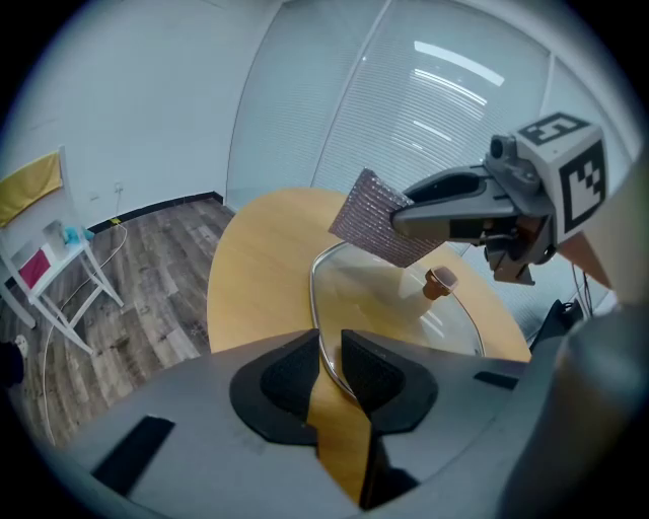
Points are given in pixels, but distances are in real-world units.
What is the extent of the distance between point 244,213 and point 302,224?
10.8 cm

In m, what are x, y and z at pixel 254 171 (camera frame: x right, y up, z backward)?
(-0.649, 0.757, -1.177)

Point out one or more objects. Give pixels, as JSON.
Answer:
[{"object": "knob", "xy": [440, 282]}]

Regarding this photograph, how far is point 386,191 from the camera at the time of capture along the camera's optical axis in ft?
0.421

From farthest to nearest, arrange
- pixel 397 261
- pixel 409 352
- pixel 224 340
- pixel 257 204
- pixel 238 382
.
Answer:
1. pixel 257 204
2. pixel 397 261
3. pixel 224 340
4. pixel 409 352
5. pixel 238 382

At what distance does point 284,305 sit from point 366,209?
12.3cm

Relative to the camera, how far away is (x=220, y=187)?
1466 millimetres

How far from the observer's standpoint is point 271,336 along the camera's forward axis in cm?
11.3

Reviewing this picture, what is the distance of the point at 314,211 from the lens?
0.368 m

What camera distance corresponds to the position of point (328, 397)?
0.085 metres

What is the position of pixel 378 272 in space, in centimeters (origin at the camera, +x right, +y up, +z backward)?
(8.4, -2.5, -24.2)

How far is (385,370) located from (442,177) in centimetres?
17.0

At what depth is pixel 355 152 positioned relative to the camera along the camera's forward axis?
78.3 centimetres

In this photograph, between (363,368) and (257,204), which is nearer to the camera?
(363,368)

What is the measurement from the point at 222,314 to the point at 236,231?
0.431 feet

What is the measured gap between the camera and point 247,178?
1.240m

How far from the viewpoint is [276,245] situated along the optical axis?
0.208 metres
